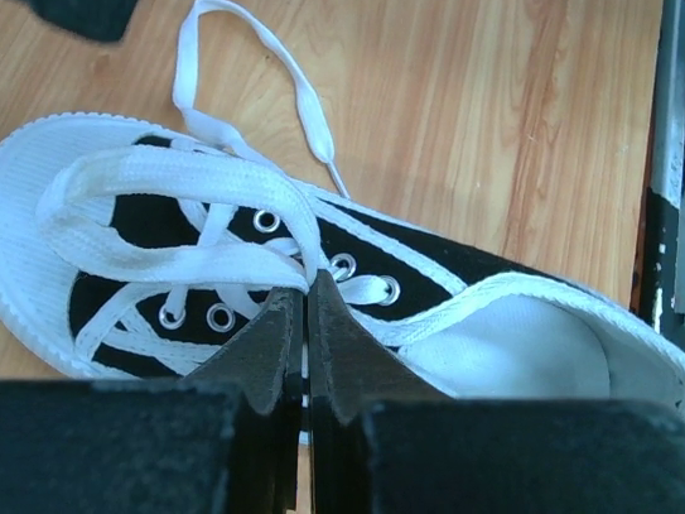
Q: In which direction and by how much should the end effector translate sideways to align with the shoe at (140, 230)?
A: 5.3 centimeters to the left
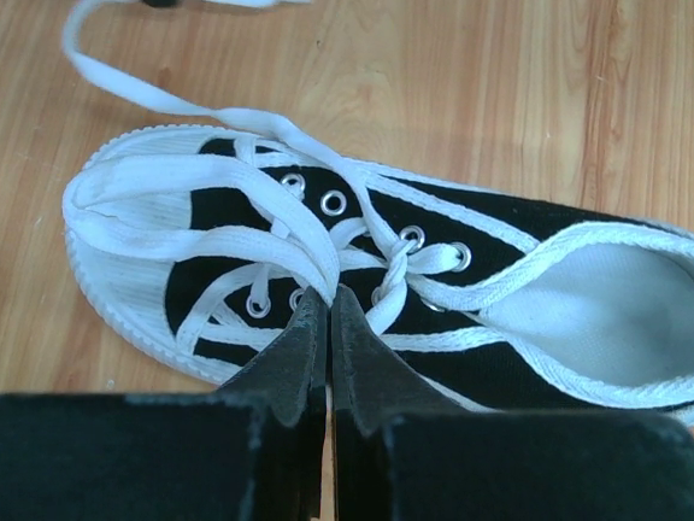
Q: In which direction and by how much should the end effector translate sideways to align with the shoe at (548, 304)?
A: 7.7 centimeters to the right
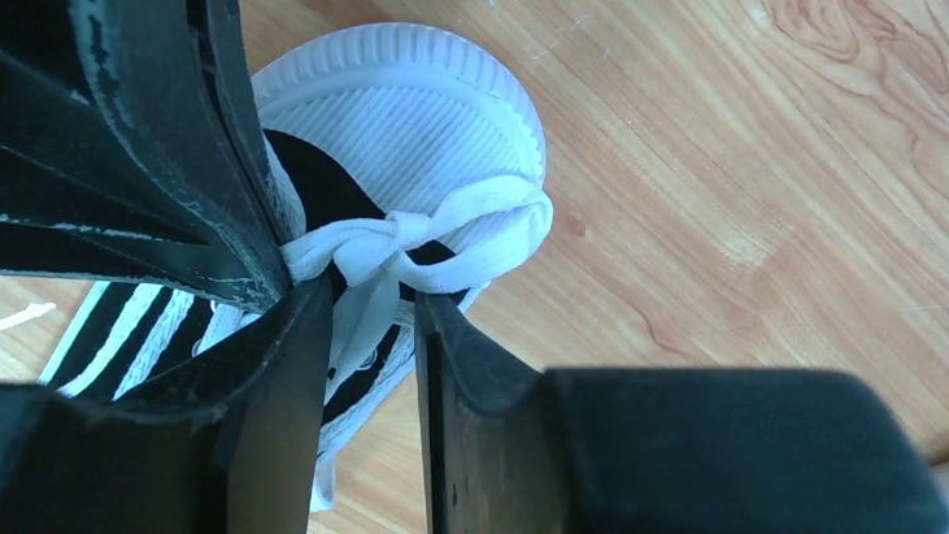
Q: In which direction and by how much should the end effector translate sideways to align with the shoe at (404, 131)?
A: 0.9 centimeters to the right
